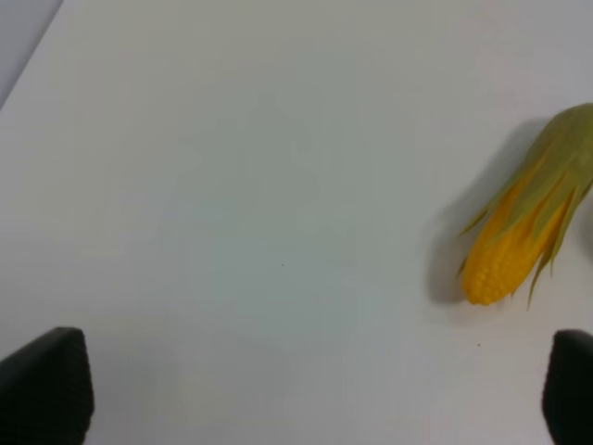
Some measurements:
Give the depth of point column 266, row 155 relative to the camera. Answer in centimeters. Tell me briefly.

Estimated at 43.8 centimetres.

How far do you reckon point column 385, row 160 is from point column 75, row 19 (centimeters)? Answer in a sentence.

It comes to 30.5 centimetres.

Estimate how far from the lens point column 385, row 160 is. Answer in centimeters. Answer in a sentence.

I'd estimate 43.6 centimetres.

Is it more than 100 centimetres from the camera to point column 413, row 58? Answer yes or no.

No

